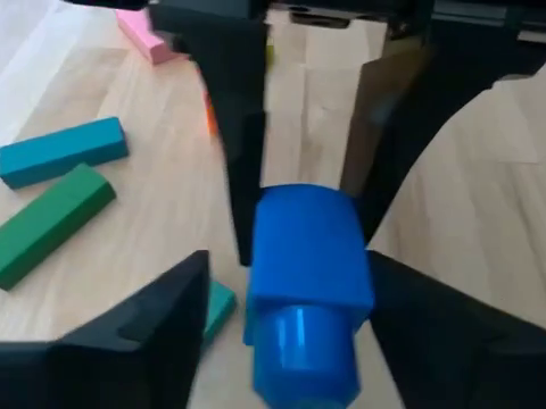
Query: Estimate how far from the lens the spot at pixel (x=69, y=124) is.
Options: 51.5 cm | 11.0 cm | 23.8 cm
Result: 23.8 cm
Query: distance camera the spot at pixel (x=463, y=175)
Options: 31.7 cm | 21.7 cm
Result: 21.7 cm
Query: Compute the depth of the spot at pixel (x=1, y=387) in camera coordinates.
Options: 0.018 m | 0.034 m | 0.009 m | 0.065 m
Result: 0.034 m
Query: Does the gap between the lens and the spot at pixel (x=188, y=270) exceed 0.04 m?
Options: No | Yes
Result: Yes
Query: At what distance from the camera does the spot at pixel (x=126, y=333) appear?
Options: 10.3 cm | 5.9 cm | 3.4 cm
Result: 5.9 cm
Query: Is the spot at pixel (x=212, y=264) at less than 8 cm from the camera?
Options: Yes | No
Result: No
